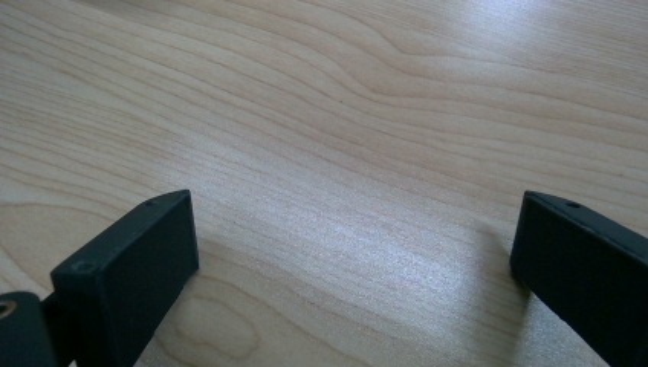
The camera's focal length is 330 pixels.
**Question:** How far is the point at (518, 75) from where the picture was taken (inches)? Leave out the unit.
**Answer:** 5.2

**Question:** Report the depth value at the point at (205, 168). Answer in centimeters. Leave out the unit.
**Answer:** 11.3

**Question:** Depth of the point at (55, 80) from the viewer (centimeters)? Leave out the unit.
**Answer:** 13.1

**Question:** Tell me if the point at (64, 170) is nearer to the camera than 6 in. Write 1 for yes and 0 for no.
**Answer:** 1

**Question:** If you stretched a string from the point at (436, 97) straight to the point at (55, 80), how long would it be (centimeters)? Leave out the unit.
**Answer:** 15.0

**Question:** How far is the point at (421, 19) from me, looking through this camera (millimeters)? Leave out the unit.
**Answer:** 146

